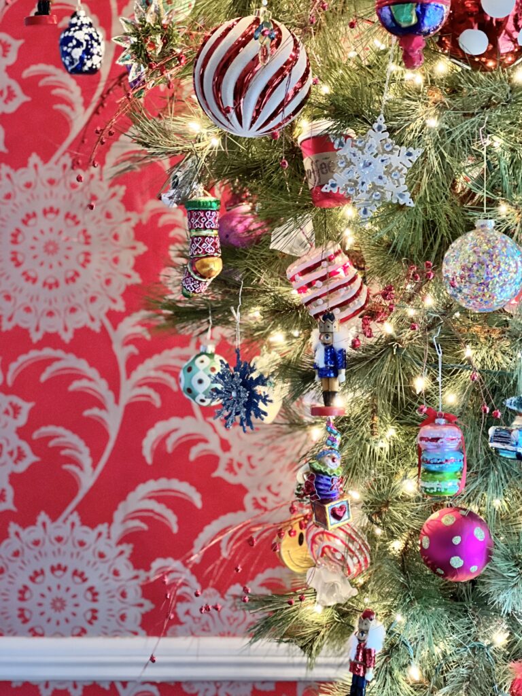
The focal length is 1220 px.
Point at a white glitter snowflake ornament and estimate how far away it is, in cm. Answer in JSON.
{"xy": [372, 170], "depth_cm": 125.2}
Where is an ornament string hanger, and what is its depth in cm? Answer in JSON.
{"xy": [439, 366], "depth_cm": 139.6}
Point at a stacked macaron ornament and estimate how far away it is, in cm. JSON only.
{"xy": [441, 456], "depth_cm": 133.8}
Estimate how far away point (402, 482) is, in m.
1.515
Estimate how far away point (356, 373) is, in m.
1.473
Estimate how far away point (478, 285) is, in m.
1.275
